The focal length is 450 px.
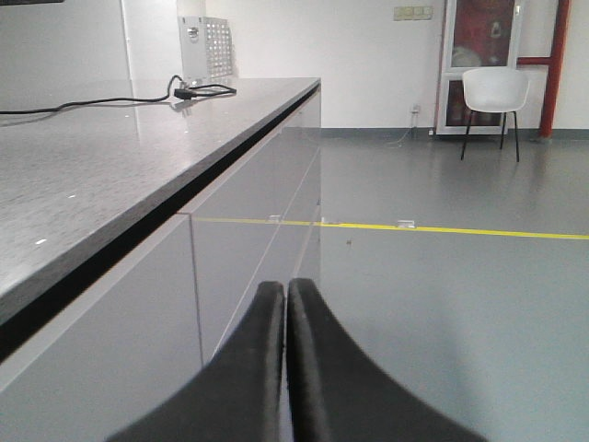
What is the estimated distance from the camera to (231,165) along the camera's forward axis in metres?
0.653

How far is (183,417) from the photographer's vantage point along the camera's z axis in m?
0.071

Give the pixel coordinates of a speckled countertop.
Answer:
[84,176]

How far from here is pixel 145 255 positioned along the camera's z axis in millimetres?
397

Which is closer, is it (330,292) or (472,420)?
(472,420)

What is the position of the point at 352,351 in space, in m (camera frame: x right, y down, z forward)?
(0.013, 0.028, 0.086)

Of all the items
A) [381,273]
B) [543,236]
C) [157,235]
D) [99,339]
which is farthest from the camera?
[543,236]

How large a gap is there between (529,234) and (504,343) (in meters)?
1.065

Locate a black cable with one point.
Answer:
[102, 100]

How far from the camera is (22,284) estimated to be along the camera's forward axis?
25.8 cm

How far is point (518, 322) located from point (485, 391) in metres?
0.436

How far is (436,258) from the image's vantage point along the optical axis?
86.88 inches

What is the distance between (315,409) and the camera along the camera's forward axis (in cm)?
7.0

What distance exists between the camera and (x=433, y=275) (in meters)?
2.046

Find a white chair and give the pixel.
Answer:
[492, 97]

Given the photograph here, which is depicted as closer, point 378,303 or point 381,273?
point 378,303

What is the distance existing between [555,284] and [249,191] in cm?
176.6

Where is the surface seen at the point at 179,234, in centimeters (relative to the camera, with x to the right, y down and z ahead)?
(-10.5, 3.2, 45.9)

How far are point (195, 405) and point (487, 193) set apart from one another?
3.317 m

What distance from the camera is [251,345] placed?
8.9 centimetres
